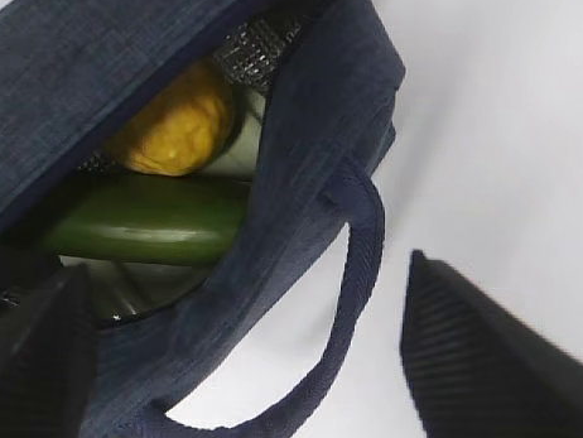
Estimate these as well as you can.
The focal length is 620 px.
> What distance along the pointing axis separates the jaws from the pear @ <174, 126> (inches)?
Close to 6.1 in.
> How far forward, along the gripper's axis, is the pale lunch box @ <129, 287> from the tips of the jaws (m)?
Still 0.145 m.
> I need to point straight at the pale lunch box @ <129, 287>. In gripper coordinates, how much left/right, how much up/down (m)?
Move 0.054 m to the left and 0.096 m down.
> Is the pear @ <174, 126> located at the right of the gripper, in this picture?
No.
